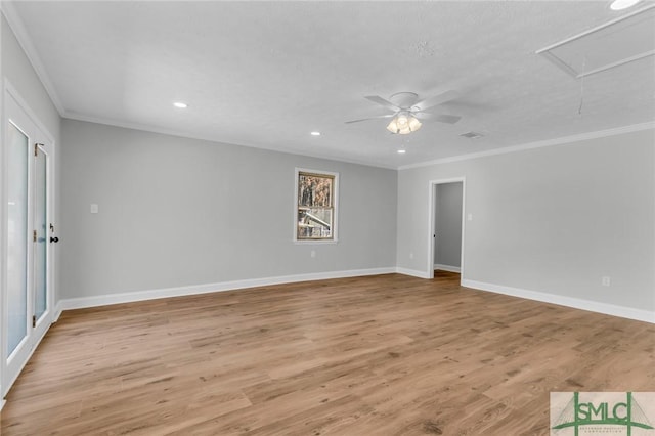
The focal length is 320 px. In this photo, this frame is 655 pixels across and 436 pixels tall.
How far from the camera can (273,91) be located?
322 centimetres

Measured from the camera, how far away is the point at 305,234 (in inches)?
249

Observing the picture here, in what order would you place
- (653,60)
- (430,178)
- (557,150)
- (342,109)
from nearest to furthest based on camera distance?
(653,60) < (342,109) < (557,150) < (430,178)

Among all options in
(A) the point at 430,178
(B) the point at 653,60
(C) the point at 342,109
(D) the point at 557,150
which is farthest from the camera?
(A) the point at 430,178

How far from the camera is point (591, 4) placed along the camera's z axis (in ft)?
6.07

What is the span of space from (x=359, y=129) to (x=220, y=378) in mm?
3461

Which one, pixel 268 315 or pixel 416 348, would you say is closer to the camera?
pixel 416 348

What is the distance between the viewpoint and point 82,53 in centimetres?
253

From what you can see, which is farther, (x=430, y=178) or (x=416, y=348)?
(x=430, y=178)

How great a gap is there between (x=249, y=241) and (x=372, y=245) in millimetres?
2868

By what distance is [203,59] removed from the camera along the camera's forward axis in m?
2.59

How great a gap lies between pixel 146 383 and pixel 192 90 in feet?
8.72

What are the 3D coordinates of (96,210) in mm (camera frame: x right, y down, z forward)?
(-3119, -104, 4289)

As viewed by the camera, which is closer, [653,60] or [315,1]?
[315,1]

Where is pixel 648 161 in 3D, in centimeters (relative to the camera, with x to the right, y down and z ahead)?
(406, -72, 402)

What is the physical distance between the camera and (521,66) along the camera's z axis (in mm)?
2588

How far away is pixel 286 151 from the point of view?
5910 mm

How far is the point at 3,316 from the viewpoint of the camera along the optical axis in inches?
79.8

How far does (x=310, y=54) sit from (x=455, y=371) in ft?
9.09

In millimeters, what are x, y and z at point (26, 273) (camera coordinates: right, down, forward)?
(-2630, 487, 2770)

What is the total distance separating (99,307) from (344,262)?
4.22 m

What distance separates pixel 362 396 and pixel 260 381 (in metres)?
0.77

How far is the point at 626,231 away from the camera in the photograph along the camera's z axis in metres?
4.18
